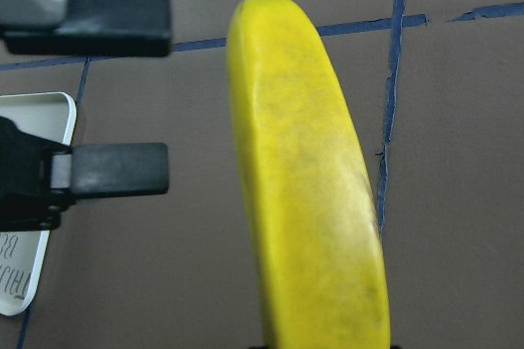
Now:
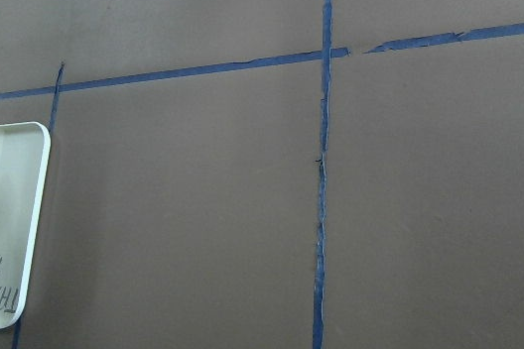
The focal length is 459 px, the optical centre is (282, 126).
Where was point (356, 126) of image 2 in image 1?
[432, 113]
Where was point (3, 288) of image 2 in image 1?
[16, 271]
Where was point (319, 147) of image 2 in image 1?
[381, 137]
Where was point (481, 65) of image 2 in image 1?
out of view
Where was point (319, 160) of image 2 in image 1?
[380, 153]
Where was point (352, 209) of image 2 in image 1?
[421, 219]
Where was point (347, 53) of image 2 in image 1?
[425, 21]
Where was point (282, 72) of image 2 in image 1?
[340, 44]
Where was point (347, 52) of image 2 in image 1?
[425, 20]
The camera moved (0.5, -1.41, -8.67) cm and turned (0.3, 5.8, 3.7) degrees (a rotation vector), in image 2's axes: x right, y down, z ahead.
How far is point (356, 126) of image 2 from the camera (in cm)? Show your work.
In image 1: (432, 113)
Lens distortion: small
Without the rotation = (432, 113) rotated by (-0.3, -5.8, -3.7) degrees = (381, 108)
Shift in x = 381 − 356 = 25 px
Pixels from centre = 381 − 282 = 99 px
Depth = (focal length × move right − pixels from centre × move ahead) ÷ shift = (459 × 0.5 − 99 × (-8.67)) ÷ 25 = (229.5 − (-858.33)) ÷ 25 = 1087.83 ÷ 25 = 43.5 cm
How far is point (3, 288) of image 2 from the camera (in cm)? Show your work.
In image 1: (16, 271)
Lens distortion: small
Without the rotation = (16, 271) rotated by (-0.3, -5.8, -3.7) degrees = (-40, 303)
Shift in x = -40 − 3 = -43 px
Pixels from centre = -40 − 282 = -322 px
Depth = (focal length × move right − pixels from centre × move ahead) ÷ shift = (459 × 0.5 − (-322) × (-8.67)) ÷ (-43) = (229.5 − 2791.74) ÷ (-43) = -2562.24 ÷ (-43) = 59.6 cm
